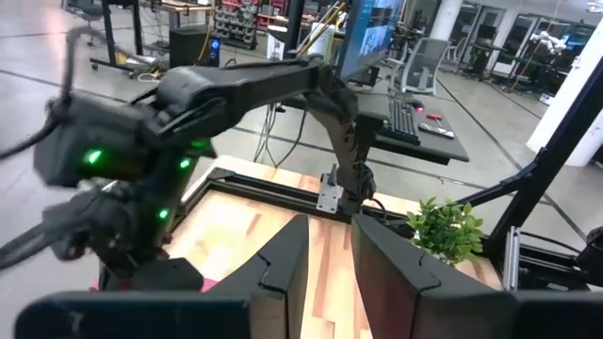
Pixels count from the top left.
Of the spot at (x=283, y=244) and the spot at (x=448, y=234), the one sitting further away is the spot at (x=448, y=234).
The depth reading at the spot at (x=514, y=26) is 539 cm.
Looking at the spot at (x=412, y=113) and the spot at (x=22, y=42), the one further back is the spot at (x=22, y=42).
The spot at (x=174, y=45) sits 432 cm from the camera.
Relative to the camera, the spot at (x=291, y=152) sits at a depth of 302 cm.
